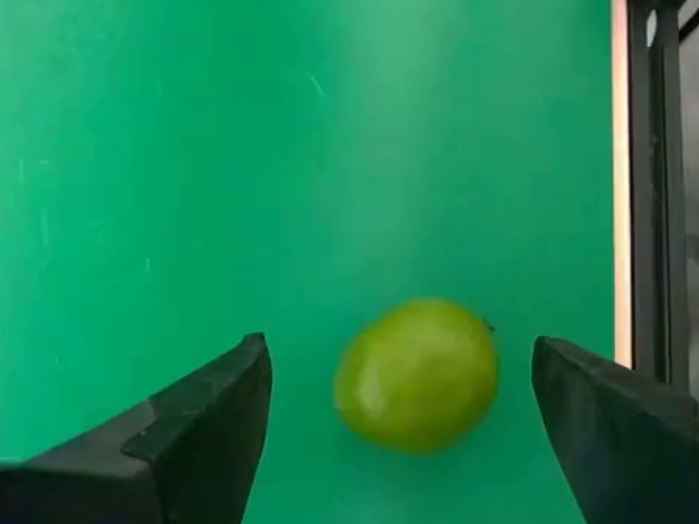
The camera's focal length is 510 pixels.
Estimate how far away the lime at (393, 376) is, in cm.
14.7
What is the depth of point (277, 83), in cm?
20.1
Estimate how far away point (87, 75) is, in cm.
20.2
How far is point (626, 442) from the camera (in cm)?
7.5
